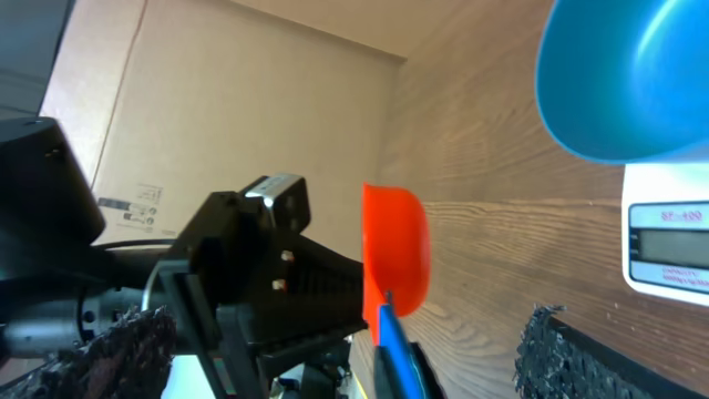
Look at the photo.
1. From the jaws, how far left or right is the blue bowl near (624, 64), in centimeters? No need to be exact. Say it as you would aloud.
Right: twenty centimetres
2. Compared with the jaws, is the orange scoop near (394, 226) on the left or the right?
Right
3. gripper to the white scale near (666, 187): go left or go right?
Right
